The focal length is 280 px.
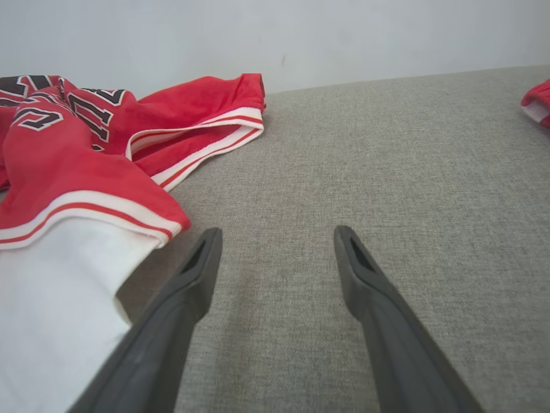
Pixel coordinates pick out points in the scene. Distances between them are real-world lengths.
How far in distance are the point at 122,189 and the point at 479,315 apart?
17.6cm

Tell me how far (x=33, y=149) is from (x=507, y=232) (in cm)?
27.7

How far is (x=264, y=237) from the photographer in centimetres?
15.4

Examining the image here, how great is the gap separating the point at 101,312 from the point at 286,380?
0.087m

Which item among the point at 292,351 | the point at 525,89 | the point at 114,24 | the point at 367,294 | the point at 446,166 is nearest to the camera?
the point at 367,294

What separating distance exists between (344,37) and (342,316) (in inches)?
18.27

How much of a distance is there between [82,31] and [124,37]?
7.9cm

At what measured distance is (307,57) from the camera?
477mm

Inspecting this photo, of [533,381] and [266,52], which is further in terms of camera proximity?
[266,52]

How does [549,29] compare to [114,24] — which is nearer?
[549,29]

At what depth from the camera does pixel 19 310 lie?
5.33 inches

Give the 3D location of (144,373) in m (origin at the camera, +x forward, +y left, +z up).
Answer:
(0.056, 0.027, -0.035)

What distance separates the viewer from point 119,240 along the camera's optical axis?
13.0cm

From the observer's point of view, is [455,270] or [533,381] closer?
[533,381]

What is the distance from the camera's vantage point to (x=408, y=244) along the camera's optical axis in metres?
0.134

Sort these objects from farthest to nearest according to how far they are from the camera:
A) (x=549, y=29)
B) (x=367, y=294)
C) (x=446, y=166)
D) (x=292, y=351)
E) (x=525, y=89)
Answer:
(x=549, y=29), (x=525, y=89), (x=446, y=166), (x=292, y=351), (x=367, y=294)

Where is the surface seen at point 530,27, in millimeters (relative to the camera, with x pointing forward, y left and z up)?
(388, -368, 260)

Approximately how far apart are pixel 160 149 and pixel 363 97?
0.192 meters

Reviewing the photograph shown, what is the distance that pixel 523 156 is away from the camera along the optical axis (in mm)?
164

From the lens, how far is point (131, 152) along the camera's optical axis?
22.7 centimetres

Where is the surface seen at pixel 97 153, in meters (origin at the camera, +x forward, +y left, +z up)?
(0.173, 0.106, 0.031)

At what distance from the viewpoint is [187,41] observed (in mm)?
496

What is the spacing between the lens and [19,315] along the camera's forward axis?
0.439ft
